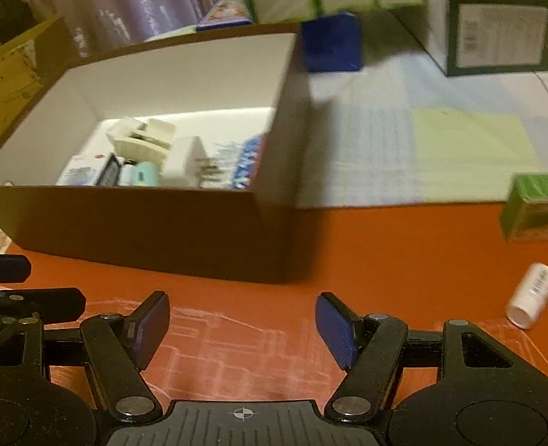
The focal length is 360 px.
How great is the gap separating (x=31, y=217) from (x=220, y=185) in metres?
0.195

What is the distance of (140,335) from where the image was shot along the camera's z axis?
100mm

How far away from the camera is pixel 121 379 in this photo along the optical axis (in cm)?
6.4

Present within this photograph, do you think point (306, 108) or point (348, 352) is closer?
point (348, 352)

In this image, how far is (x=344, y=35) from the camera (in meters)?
0.438

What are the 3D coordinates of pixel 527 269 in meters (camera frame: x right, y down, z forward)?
(0.221, 0.042, 0.264)

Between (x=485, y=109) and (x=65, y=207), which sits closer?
(x=65, y=207)

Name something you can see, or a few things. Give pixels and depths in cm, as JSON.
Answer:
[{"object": "pale checked cloth", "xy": [441, 136], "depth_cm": 37.4}, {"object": "blue box", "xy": [330, 42], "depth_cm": 44.9}, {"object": "small white tube", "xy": [532, 295], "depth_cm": 22.4}]

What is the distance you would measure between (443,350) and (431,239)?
0.248 metres

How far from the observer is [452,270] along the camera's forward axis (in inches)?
11.11

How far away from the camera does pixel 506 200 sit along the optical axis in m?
0.280

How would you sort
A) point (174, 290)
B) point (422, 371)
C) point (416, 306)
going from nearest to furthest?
point (422, 371)
point (416, 306)
point (174, 290)

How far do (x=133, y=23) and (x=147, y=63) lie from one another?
1.378 m

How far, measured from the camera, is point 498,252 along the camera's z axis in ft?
0.922

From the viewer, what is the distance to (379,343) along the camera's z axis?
0.276 ft

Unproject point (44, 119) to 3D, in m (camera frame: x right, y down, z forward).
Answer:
(-0.307, -0.138, 0.414)

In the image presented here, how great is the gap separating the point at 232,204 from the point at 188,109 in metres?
0.304

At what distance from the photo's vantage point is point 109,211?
26.1 centimetres
